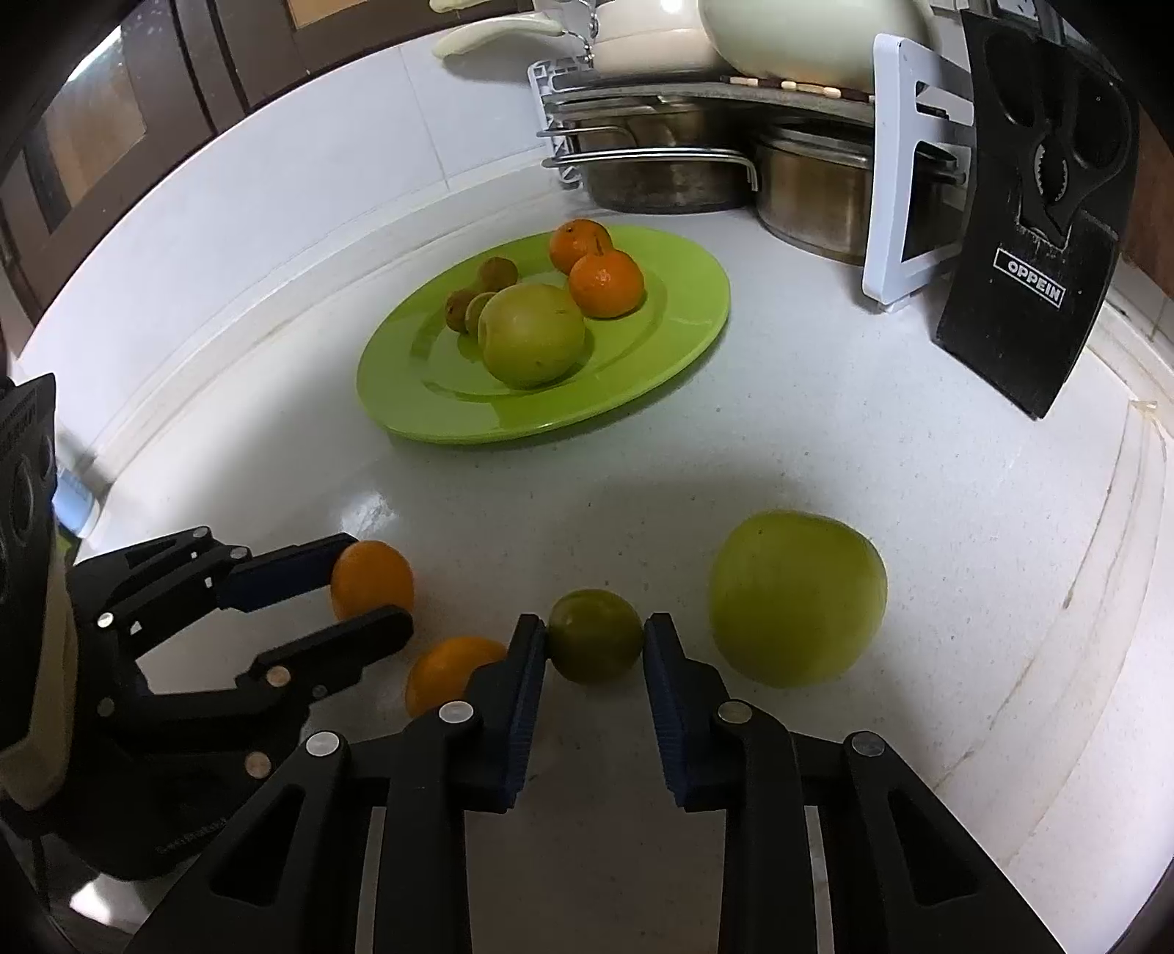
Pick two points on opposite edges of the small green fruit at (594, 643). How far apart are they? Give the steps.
True size ~ 2.7 cm
Endpoints: (594, 588), (594, 685)
Size in pixels = 685 - 588 = 97 px
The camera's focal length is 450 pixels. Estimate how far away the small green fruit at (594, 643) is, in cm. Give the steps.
Distance = focal length * true size / size in pixels = 450 * 2.7 / 97 = 12.5 cm
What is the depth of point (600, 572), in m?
0.154
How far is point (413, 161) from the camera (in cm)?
35.2
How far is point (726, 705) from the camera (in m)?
0.078
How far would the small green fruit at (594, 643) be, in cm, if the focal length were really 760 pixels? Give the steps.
Distance = focal length * true size / size in pixels = 760 * 2.7 / 97 = 21.2 cm
